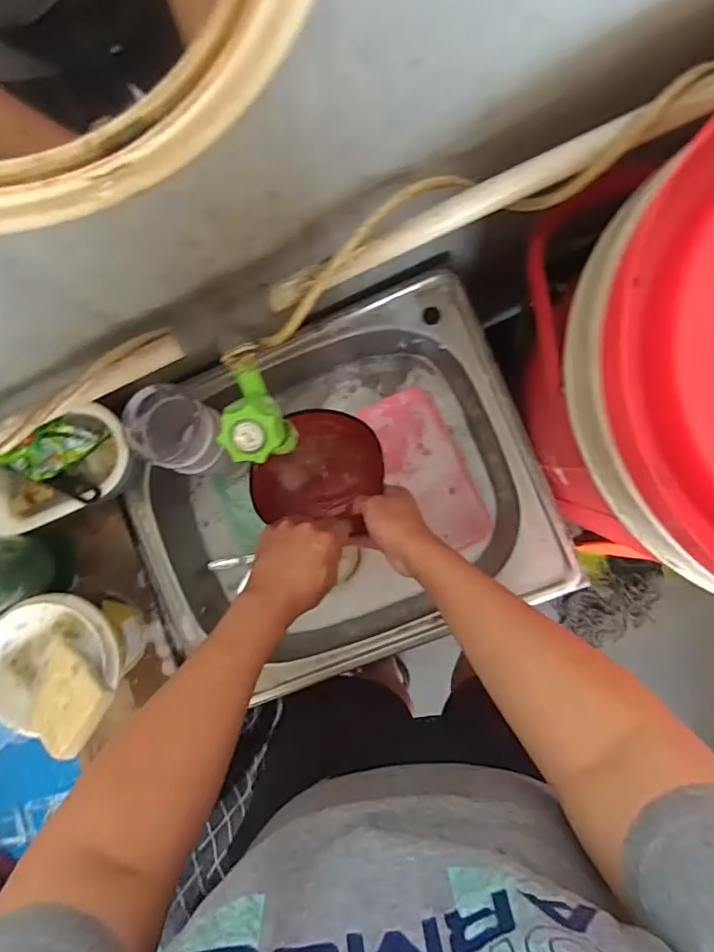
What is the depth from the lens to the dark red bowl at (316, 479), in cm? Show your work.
Opposite edges: (249, 472), (385, 472)
Actual size across the view ≈ 16.1 cm
Size in the image = 385 - 249 = 136 px
Focal length ≈ 540 px
Depth = focal length × actual size / size in the image = 540 × 16.1 / 136 = 63.9 cm
